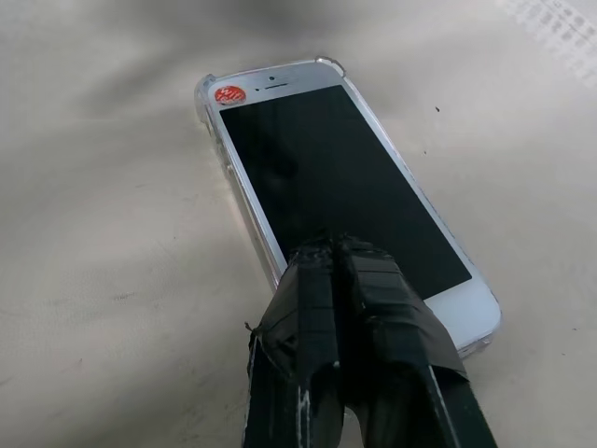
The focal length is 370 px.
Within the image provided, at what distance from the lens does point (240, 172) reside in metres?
0.12

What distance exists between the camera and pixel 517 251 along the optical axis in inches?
4.74

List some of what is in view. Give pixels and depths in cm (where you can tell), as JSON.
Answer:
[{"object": "clear plastic phone case", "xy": [210, 110]}, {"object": "white smartphone", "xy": [341, 192], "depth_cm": 12.0}]

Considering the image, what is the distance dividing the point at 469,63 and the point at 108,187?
157 mm

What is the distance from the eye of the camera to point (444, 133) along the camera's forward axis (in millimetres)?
142

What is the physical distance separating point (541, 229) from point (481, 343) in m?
0.05

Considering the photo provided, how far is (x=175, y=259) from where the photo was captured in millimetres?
106

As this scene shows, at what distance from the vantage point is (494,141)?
5.67 inches

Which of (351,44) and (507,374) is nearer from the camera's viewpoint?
(507,374)

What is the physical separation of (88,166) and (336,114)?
0.281 feet

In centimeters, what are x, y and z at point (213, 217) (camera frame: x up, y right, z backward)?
(0.2, -2.5, -11.4)

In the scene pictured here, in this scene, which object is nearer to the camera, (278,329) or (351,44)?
(278,329)

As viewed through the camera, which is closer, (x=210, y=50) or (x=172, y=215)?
(x=172, y=215)

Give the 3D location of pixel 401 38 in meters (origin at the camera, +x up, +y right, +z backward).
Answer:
(0.084, 0.049, -0.165)

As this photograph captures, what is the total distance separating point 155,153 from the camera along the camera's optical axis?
0.12 meters

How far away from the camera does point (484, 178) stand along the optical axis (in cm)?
13.4

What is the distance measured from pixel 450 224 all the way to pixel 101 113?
0.12m

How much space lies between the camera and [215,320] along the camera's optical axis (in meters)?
0.10
